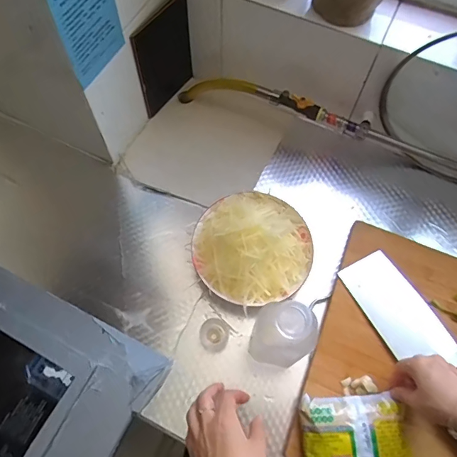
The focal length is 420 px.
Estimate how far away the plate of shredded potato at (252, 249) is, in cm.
63.4
